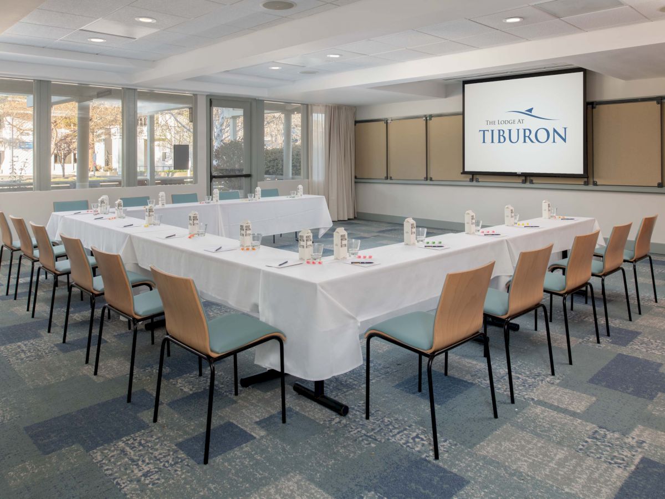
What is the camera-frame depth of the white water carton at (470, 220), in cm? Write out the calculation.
Edges: (470, 210), (470, 234)
True size across the line of sight: about 20.4 cm
Size in the image = 234 - 210 = 24 px
Focal length: about 560 px
Distance from the camera = focal length * true size / size in the image = 560 * 20.4 / 24 = 476.0 cm
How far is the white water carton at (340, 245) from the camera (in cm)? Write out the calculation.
Edges: (340, 227), (341, 260)
True size across the line of sight: about 20.6 cm
Size in the image = sqrt((341 - 340)^2 + (260 - 227)^2) = 33 px
Distance from the camera = focal length * true size / size in the image = 560 * 20.6 / 33 = 349.6 cm
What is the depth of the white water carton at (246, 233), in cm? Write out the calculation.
Edges: (245, 220), (245, 249)
True size across the line of sight: about 19.9 cm
Size in the image = 249 - 220 = 29 px
Distance from the camera = focal length * true size / size in the image = 560 * 19.9 / 29 = 384.3 cm
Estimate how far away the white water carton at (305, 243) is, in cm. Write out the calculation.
Edges: (304, 229), (306, 261)
True size across the line of sight: about 19.6 cm
Size in the image = sqrt((306 - 304)^2 + (261 - 229)^2) = 32 px
Distance from the camera = focal length * true size / size in the image = 560 * 19.6 / 32 = 343.0 cm
